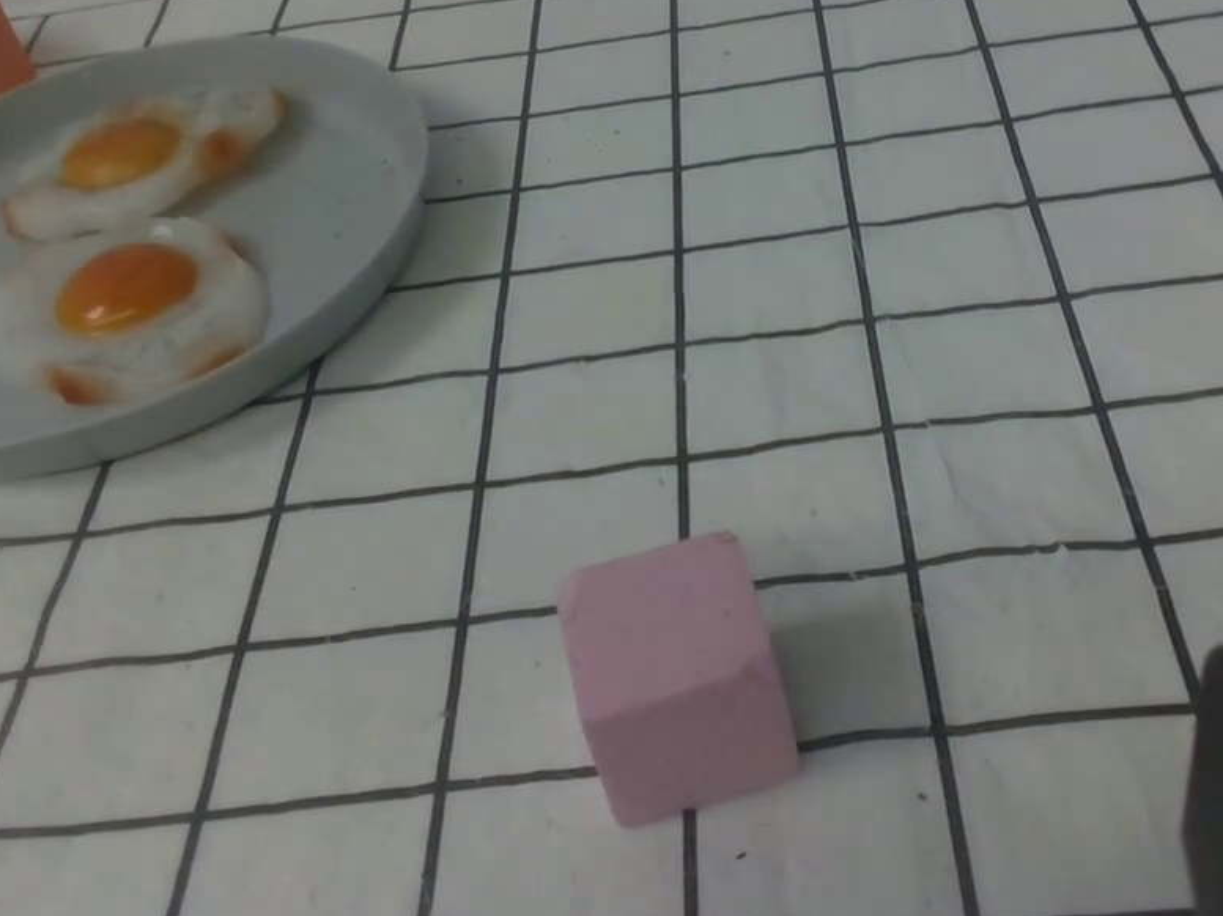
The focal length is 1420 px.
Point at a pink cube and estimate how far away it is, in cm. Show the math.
Pixel: (671, 671)
Opposite edges: (641, 553), (708, 804)
Apparent size = sqrt((708 - 641)^2 + (804 - 553)^2) = 260 px
Real size ≈ 4.7 cm
Distance = focal length * real size / apparent size = 1420 * 4.7 / 260 = 25.7 cm
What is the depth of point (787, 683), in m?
0.282
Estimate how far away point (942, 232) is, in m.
0.379
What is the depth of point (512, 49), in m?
0.483
